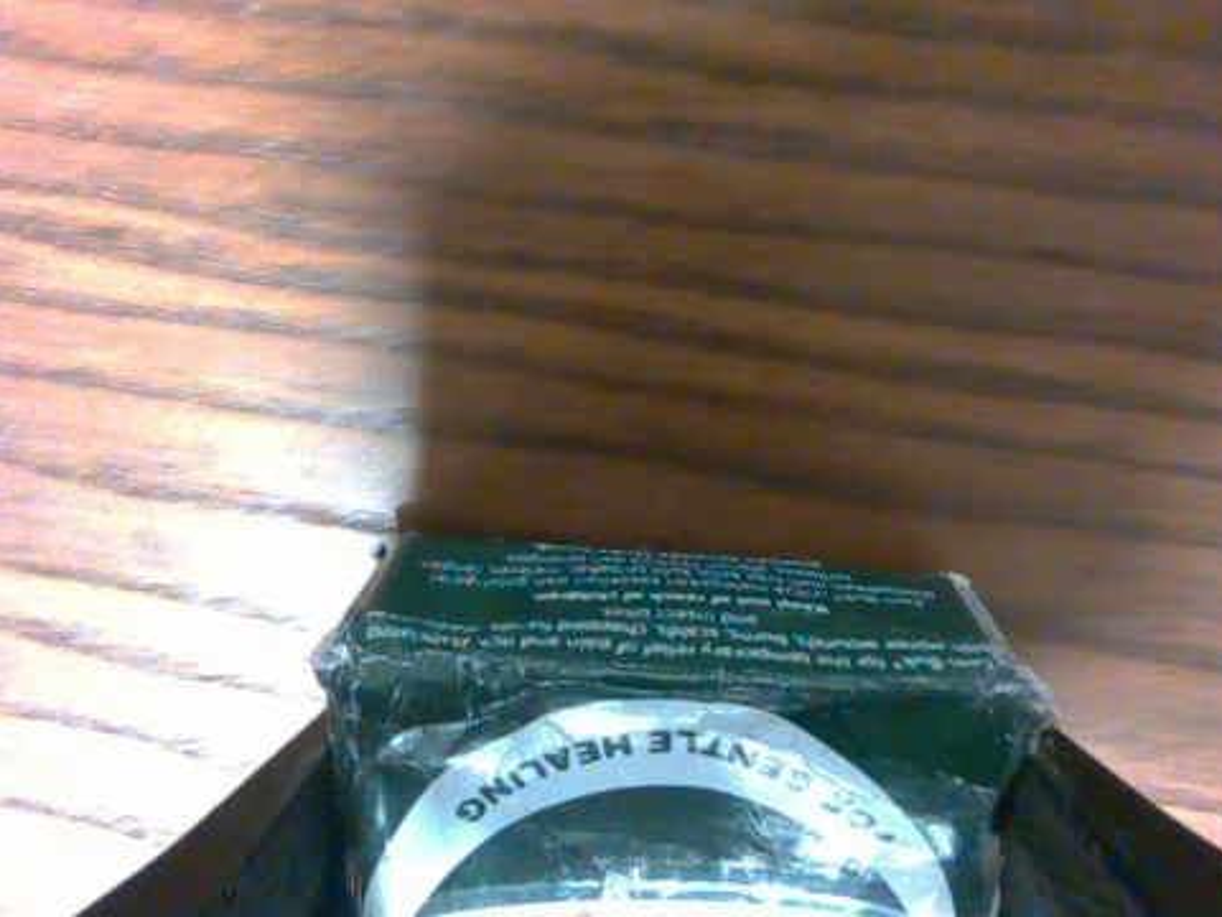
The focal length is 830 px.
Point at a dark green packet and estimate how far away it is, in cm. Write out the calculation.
Pixel: (655, 734)
Opposite edges: (332, 725), (1045, 725)
Apparent span = 1045 − 332 = 713 px
Physical span ≈ 6.1 cm
Depth = focal length × physical span ÷ apparent span = 830 × 6.1 ÷ 713 = 7.1 cm
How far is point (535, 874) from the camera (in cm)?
7.1
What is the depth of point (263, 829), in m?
0.063
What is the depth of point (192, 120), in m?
0.080
